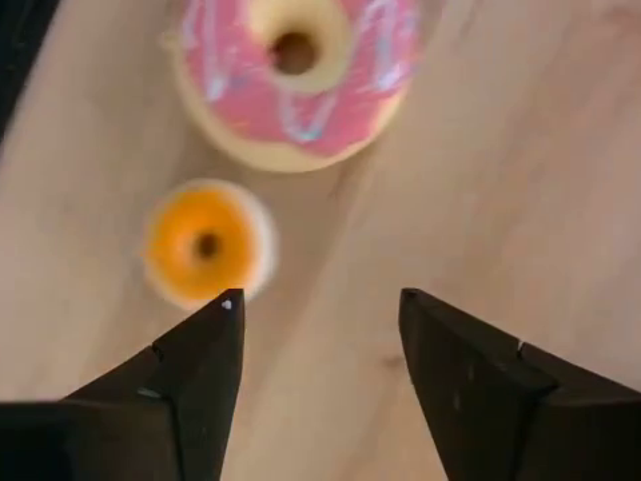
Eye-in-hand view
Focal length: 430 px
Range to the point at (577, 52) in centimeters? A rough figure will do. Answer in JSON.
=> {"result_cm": 17}
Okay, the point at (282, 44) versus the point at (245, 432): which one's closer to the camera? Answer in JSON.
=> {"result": "point at (282, 44)"}
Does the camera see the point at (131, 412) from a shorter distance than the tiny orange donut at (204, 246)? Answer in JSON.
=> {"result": true}
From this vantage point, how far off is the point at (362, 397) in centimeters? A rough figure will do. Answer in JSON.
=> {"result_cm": 17}
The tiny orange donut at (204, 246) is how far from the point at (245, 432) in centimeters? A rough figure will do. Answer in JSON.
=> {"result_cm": 8}
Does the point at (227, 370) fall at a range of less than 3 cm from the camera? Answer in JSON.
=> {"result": false}
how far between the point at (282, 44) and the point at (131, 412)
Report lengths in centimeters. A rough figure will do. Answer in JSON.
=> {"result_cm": 14}
